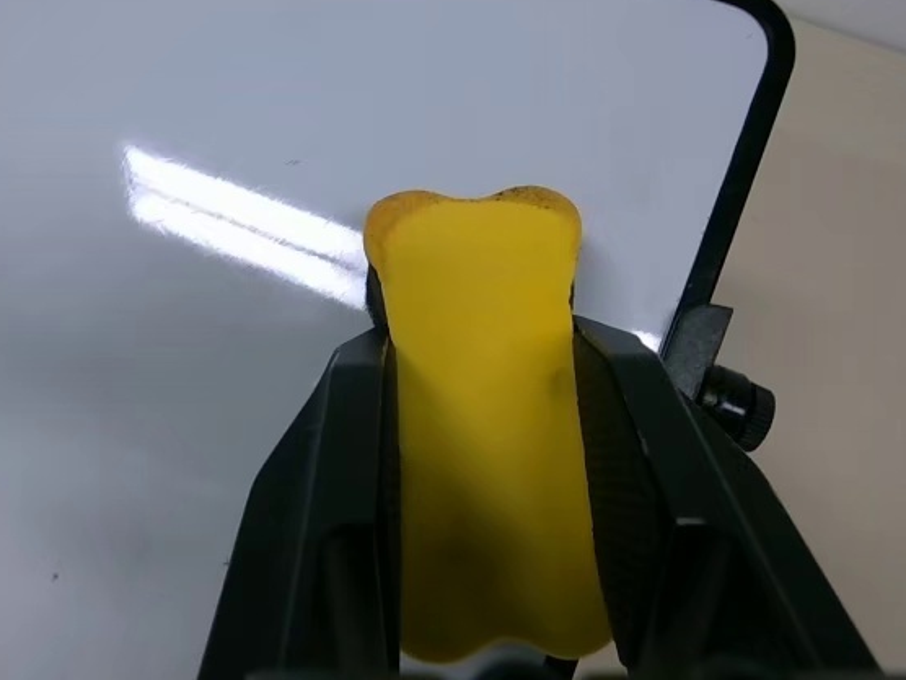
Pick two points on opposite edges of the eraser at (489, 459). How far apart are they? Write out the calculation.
Physical span ≈ 6.4 cm
Edge pixels: (470, 198), (503, 639)
Span in the image = √((503 - 470)² + (639 - 198)²) = 442 px
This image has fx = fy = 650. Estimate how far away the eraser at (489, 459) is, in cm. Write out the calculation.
Distance = focal length × physical span / span in the image = 650 × 6.4 / 442 = 9.4 cm
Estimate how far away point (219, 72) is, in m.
0.128
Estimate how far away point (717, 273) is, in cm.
11.8
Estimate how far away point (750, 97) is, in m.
0.122
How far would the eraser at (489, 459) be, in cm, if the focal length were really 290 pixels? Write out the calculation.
Distance = focal length × physical span / span in the image = 290 × 6.4 / 442 = 4.2 cm
